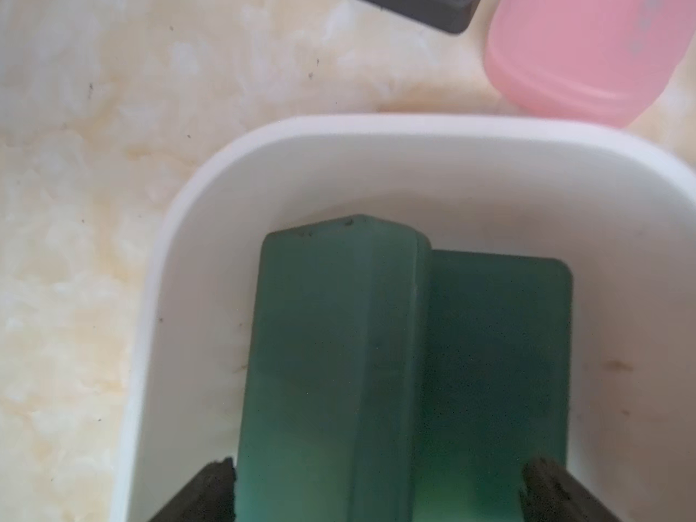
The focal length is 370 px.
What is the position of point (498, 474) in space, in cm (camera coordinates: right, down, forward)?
(4.9, 6.5, 11.3)

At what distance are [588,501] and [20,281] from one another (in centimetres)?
25.9

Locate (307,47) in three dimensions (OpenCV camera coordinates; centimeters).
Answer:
(-2.0, -10.1, 19.6)

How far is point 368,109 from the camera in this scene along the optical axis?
18.3 centimetres

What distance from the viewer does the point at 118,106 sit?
0.211 metres

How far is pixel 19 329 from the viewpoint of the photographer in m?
0.198

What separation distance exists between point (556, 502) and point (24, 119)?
294mm

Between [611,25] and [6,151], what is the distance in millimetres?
307

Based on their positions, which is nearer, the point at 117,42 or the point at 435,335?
the point at 435,335

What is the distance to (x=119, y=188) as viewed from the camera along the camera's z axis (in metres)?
0.202

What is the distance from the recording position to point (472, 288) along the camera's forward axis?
0.125 m

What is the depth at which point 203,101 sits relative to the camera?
202 millimetres

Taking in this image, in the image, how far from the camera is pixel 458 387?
0.119 meters

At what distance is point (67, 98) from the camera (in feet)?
0.714

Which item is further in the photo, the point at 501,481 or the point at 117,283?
the point at 117,283

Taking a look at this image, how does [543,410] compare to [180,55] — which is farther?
[180,55]

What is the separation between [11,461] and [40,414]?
0.081 feet

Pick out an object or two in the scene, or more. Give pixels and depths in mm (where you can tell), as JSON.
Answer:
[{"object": "white tub", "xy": [414, 129]}, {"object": "flat green case", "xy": [493, 357], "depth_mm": 119}, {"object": "tilted green case", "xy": [335, 357]}]
